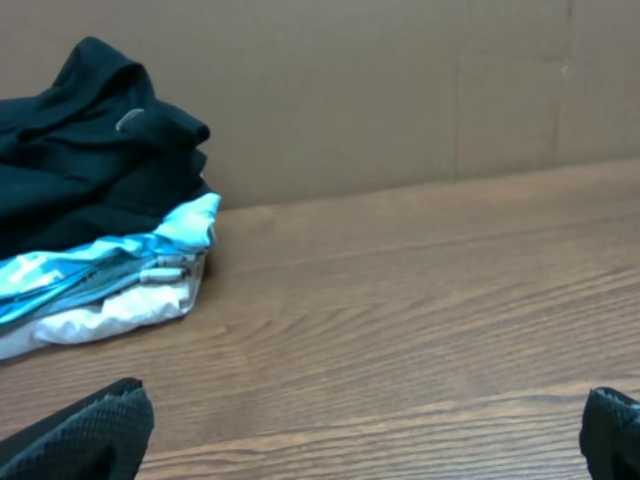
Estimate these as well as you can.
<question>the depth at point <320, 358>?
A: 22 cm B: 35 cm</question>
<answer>B</answer>
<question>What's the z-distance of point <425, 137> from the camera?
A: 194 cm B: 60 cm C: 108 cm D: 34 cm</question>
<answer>B</answer>
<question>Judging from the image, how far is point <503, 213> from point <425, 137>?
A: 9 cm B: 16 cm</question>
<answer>B</answer>
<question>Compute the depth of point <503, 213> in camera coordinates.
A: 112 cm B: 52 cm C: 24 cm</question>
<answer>B</answer>
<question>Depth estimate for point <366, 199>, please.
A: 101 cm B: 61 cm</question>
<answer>B</answer>
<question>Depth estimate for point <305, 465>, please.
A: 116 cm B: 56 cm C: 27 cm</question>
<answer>C</answer>
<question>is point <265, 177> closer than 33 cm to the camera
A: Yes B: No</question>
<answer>B</answer>
